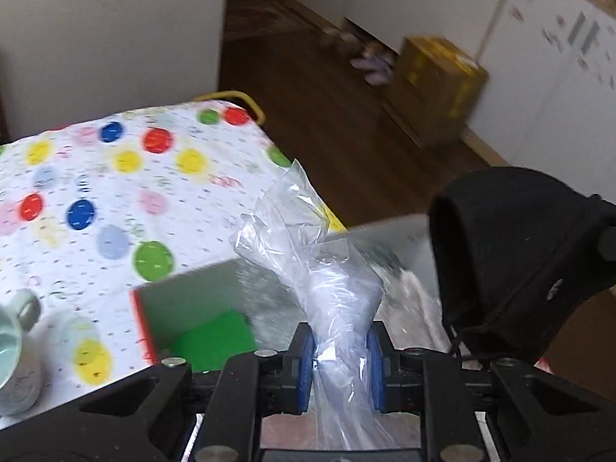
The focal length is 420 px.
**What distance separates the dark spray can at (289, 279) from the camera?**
I don't see a dark spray can.

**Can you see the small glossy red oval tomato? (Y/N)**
N

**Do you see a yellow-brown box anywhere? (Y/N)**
Y

